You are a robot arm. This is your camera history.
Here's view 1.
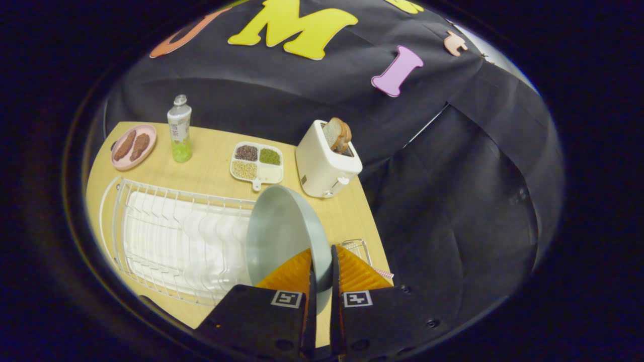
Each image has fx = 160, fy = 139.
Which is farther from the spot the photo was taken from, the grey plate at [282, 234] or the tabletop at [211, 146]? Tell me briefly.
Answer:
The tabletop is deeper.
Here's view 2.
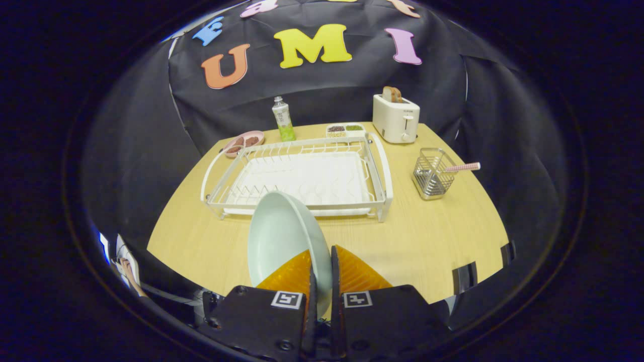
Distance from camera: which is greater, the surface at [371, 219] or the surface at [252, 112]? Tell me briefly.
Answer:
The surface at [252, 112] is more distant.
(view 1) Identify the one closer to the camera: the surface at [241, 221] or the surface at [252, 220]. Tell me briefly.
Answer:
That would be the surface at [252, 220].
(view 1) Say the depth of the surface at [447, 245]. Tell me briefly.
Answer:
It's about 54.0 centimetres away.
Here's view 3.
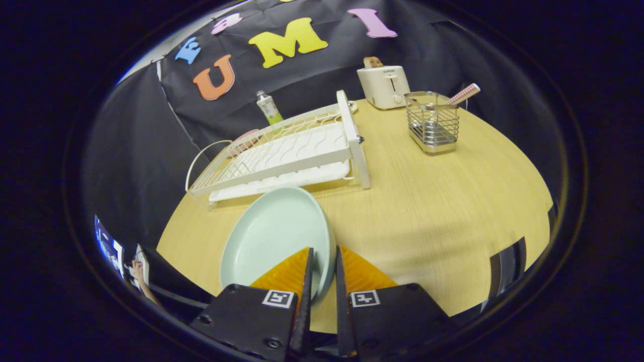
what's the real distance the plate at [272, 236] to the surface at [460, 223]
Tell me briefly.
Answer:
Roughly 23.1 centimetres in a straight line.
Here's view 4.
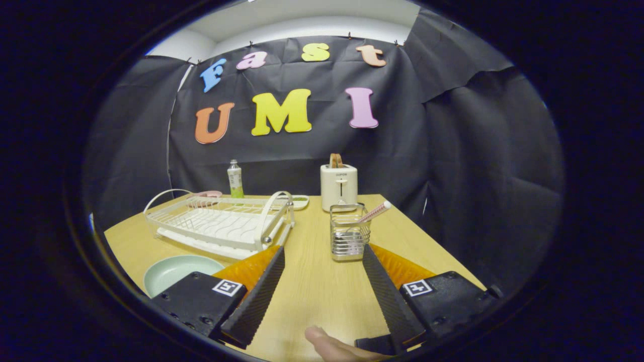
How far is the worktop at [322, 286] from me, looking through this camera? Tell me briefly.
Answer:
The camera is 18.9 centimetres from the worktop at [322, 286].
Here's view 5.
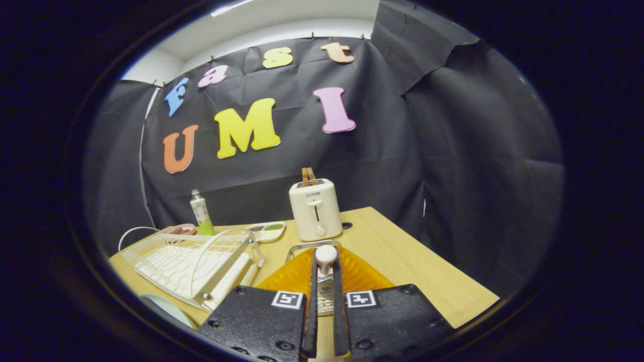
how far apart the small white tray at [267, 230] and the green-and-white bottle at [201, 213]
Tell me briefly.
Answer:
I get 27.8 centimetres.
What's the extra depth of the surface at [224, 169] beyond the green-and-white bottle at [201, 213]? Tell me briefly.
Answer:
By about 21.9 centimetres.
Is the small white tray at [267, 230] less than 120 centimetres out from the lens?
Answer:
yes
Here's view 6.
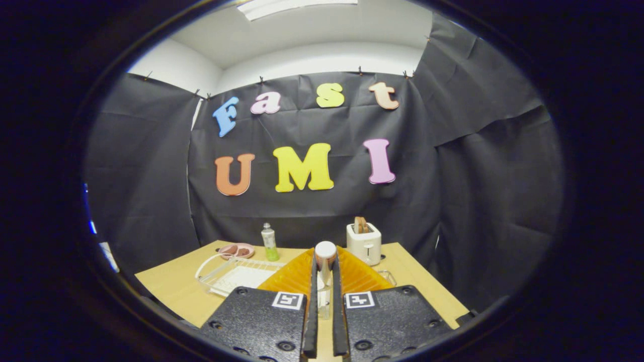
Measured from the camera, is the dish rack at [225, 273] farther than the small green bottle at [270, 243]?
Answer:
no
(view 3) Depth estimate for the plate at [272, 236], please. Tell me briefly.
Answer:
Approximately 19.5 centimetres.
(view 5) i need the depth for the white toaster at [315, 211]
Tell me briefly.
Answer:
It's about 38.5 centimetres away.
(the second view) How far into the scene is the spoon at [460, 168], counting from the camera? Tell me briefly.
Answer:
23.8 centimetres.
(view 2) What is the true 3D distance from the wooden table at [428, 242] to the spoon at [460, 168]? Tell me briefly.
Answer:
My estimate is 18.2 centimetres.
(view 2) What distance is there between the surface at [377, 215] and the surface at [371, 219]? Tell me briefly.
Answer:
That's roughly 1.4 centimetres.
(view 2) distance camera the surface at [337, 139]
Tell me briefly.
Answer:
Close to 48.0 centimetres.
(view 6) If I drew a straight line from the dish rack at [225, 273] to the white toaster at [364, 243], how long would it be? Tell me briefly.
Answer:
Somewhere around 58.4 centimetres.
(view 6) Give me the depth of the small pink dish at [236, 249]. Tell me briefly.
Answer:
The small pink dish at [236, 249] sits about 70.8 centimetres away.
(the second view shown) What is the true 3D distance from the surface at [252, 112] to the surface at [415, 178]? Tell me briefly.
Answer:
84.0 centimetres
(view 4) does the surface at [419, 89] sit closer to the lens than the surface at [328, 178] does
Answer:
no
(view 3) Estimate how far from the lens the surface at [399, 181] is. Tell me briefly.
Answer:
Looks like 20.9 centimetres.
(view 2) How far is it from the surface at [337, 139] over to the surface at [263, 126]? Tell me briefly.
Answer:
~53.8 centimetres
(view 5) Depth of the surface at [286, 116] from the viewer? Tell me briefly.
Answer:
It's about 69.8 centimetres away.
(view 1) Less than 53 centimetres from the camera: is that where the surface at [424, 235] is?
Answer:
no
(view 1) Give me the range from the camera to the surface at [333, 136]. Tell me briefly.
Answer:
Its depth is about 45.0 centimetres.
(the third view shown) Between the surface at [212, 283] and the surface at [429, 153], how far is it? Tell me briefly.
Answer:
That's roughly 45.6 centimetres.
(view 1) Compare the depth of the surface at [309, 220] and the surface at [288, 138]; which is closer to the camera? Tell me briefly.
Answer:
Should be the surface at [309, 220].
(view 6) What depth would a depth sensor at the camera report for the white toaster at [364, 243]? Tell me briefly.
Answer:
About 56.8 centimetres.
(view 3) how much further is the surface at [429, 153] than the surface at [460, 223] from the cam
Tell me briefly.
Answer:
Something like 10.4 centimetres.
